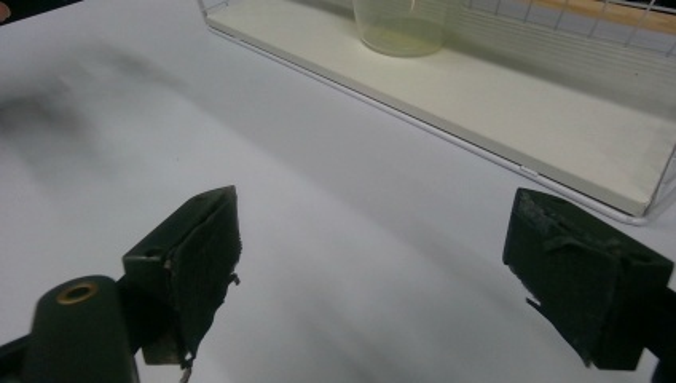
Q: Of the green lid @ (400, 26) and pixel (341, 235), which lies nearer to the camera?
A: Pixel (341, 235).
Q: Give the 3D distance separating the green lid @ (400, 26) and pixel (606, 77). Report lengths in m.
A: Approx. 0.15m.
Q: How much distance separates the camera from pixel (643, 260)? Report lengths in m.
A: Approx. 0.06m.
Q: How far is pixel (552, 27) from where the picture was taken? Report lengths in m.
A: Approx. 0.29m.
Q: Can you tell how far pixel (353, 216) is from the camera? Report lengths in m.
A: Approx. 0.20m.
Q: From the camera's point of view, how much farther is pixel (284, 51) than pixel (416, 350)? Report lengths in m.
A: Approx. 0.15m.
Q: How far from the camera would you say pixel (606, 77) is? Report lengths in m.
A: Approx. 0.24m.
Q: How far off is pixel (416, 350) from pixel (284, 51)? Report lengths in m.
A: Approx. 0.25m.
